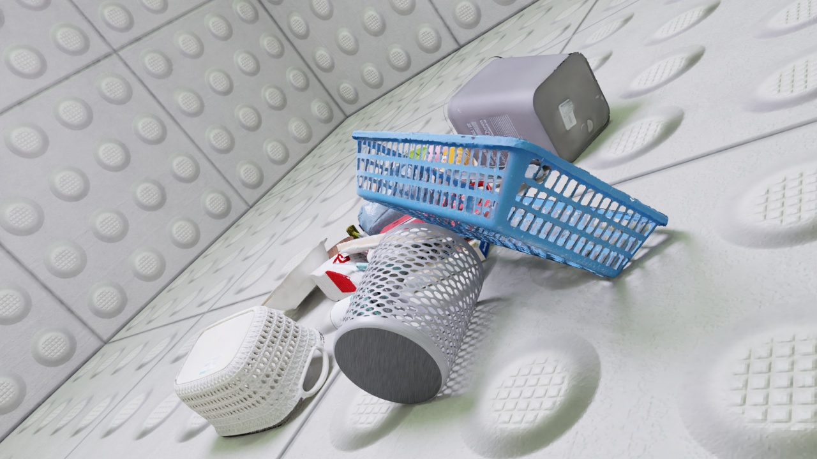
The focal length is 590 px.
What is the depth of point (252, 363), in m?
0.90
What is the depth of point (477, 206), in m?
1.02
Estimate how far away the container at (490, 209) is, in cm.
74.4
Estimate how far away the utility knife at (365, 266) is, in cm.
104.3
